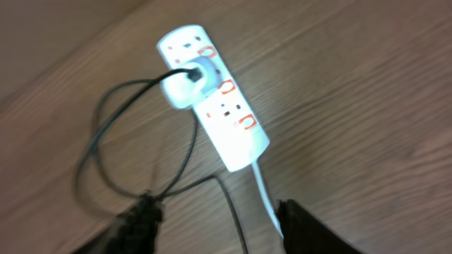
how far from the power strip located at x=223, y=111 are the gripper tips right now
(in millimeters) A rough figure will do.

roughly 216 millimeters

